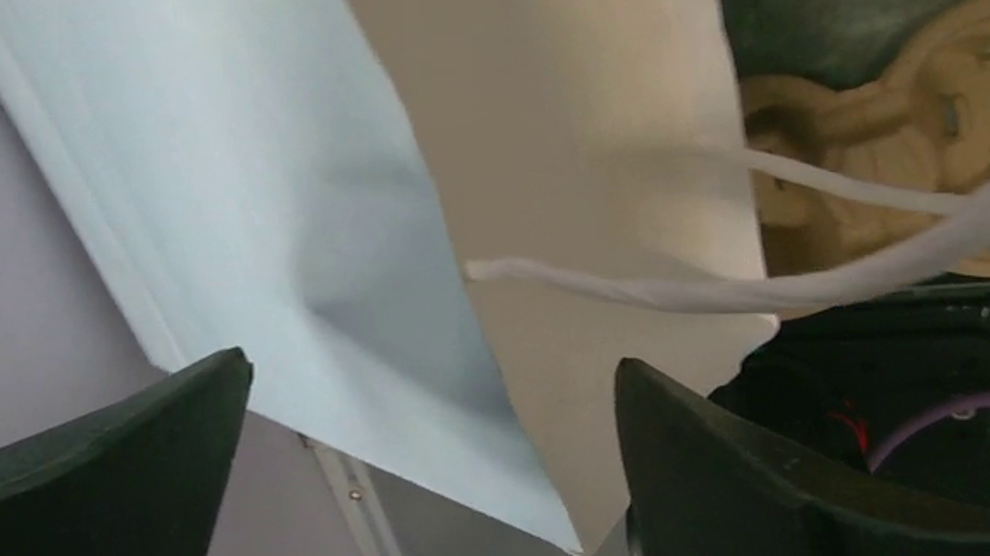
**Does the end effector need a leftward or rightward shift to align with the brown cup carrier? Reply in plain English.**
The answer is right.

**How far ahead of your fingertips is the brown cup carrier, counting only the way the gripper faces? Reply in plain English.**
12.6 cm along the approach axis.

